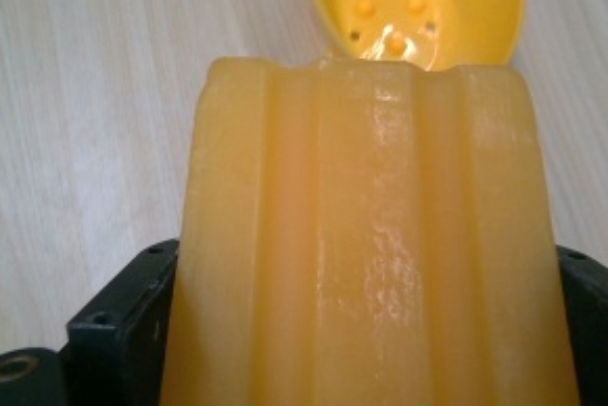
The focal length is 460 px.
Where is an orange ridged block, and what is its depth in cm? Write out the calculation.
Position in the image: (370, 354)
Opposite edges: (178, 269), (556, 269)
Apparent span = 556 - 178 = 378 px
Real span ~ 6.7 cm
Distance = focal length * real span / apparent span = 460 * 6.7 / 378 = 8.2 cm
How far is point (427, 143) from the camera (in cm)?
8.7
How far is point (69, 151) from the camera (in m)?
0.190
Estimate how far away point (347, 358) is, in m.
0.075
